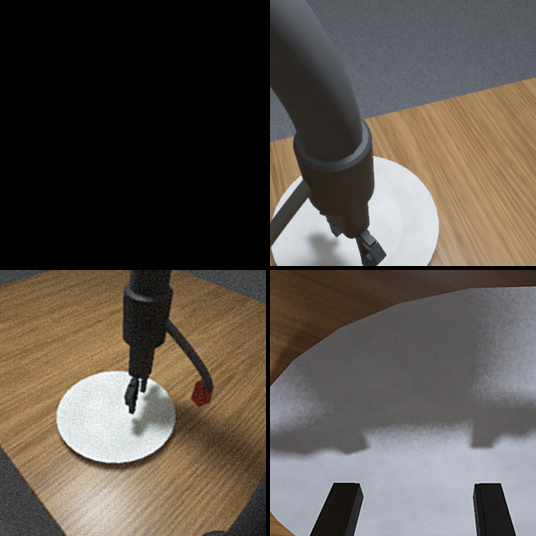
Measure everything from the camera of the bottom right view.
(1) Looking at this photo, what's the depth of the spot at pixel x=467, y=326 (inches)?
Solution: That's 3.2 in.
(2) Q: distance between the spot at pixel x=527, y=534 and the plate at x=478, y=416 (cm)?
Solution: Around 12.1 cm.
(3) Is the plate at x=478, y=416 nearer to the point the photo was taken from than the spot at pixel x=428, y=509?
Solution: Yes.
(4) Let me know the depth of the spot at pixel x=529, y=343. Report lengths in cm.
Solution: Looks like 8.4 cm.
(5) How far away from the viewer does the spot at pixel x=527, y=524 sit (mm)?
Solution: About 175 mm from the camera.
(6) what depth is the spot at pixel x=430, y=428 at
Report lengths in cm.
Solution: Somewhere near 12.6 cm.
